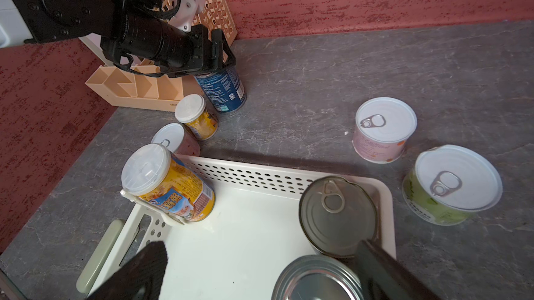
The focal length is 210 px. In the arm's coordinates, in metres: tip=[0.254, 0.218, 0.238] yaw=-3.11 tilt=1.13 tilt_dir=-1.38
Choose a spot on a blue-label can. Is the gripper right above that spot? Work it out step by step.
Blue-label can: pixel (320, 293)
Where the gripper would land: (298, 277)
Error right in the picture ~ 0.017 m
Error up in the picture ~ -0.012 m
Picture right, in the arm's axes = (cos(yaw), sin(yaw)) = (cos(-3.11), sin(-3.11)) = (-1.000, -0.032)
Picture up, in the arm's axes = (-sin(yaw), cos(yaw)) = (0.032, -1.000)
Move = error right * picture right + error up * picture up = 0.017 * (-1.000, -0.032) + (-0.012) * (0.032, -1.000) = (-0.017, 0.011) m
Goal = tip + move = (0.254, 0.218) + (-0.017, 0.011) = (0.237, 0.229) m
Distance to move = sqrt((-0.017)**2 + 0.011**2) = 0.02025 m
Lined up (within 0.02 m)? 0.02025 >= 0.02, so no
